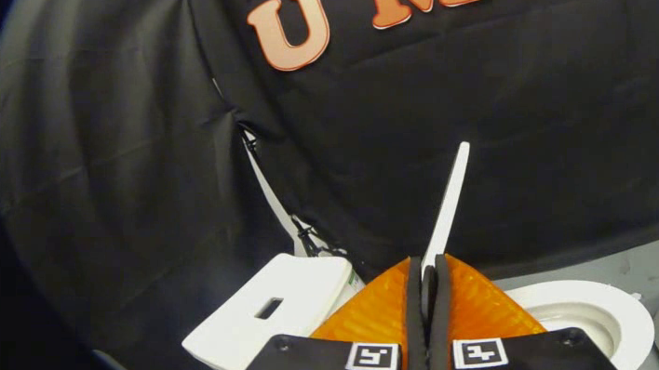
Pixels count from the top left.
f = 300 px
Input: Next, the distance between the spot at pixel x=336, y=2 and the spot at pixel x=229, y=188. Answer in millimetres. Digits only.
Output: 870
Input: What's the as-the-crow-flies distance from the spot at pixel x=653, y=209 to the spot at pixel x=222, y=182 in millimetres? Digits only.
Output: 1721
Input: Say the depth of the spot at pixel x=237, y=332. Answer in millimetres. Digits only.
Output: 451
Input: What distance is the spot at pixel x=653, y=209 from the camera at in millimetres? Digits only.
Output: 687
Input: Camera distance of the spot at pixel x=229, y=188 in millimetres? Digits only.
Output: 1174
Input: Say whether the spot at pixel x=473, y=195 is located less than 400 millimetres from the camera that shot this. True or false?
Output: false
